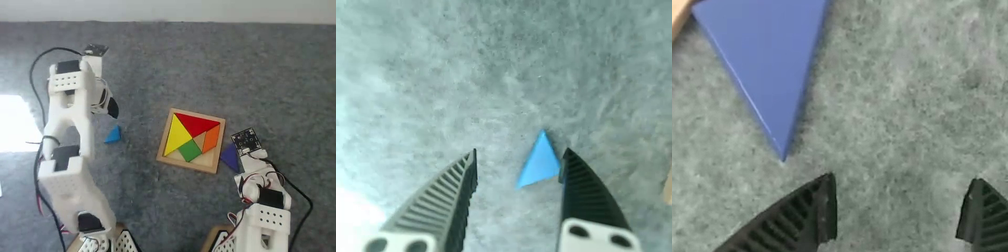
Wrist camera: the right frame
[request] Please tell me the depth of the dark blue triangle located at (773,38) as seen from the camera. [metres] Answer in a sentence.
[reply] The dark blue triangle located at (773,38) has a depth from the camera of 0.115 metres.
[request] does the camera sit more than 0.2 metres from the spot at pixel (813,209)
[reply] Nope.
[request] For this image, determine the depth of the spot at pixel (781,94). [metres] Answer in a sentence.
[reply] From the viewpoint of this photo, the spot at pixel (781,94) is 0.116 metres away.
